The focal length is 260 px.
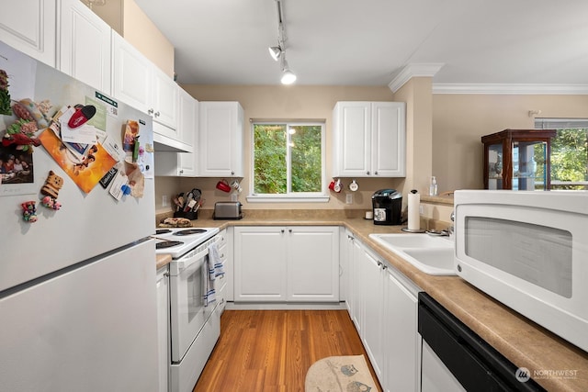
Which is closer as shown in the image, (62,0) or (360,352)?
(62,0)

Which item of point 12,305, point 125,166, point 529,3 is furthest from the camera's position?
point 529,3

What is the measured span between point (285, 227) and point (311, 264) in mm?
490

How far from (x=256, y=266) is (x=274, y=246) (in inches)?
11.1

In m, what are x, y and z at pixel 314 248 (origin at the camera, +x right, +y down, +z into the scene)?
(0.22, 0.55, 2.75)

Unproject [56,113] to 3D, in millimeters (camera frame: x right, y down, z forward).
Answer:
(-575, -200, 630)

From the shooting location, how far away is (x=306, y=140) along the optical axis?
335cm

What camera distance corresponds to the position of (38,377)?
0.58 meters

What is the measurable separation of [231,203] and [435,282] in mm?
2355

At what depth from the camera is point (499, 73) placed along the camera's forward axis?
9.37 ft

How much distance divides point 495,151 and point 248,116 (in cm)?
296

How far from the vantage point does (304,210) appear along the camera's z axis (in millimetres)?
3221

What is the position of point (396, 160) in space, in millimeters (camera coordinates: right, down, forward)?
(1136, -397, 2885)

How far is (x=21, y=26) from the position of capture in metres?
0.93

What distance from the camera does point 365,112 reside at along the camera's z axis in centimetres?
288

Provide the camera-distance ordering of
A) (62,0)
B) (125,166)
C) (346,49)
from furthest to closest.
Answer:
(346,49)
(62,0)
(125,166)

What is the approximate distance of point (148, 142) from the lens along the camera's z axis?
111 centimetres

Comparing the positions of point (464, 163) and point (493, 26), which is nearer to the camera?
point (493, 26)

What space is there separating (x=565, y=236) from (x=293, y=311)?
2537mm

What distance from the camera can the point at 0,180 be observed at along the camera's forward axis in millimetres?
503

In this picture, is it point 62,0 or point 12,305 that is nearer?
point 12,305

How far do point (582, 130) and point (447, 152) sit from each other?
1.75 metres

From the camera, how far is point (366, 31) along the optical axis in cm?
208
